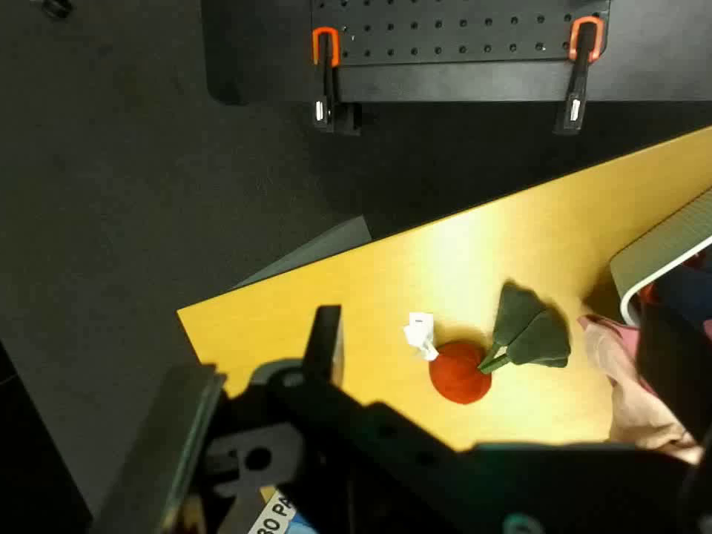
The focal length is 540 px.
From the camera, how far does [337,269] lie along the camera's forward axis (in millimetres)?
771

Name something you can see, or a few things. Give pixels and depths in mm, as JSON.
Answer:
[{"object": "plush", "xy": [460, 374], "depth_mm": 710}]

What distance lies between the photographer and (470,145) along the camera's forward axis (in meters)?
1.39

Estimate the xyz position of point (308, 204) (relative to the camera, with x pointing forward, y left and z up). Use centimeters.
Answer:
(157.4, 13.5, 18.0)

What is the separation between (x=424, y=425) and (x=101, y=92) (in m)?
1.45

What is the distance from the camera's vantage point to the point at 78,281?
1.93 m

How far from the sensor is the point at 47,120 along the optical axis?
5.824ft

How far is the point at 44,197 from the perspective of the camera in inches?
73.62

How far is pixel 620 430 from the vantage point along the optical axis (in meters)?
0.53

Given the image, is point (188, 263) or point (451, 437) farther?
point (188, 263)

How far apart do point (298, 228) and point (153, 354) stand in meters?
0.73

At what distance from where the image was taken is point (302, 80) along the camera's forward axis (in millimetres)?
639

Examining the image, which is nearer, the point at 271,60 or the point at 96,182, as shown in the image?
the point at 271,60

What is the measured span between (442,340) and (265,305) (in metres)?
0.27

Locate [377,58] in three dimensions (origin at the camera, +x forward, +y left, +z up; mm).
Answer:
(605, -24, 231)

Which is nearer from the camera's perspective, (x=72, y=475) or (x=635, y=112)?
(x=635, y=112)

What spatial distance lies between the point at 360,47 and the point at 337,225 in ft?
3.18

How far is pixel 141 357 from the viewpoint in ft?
6.38
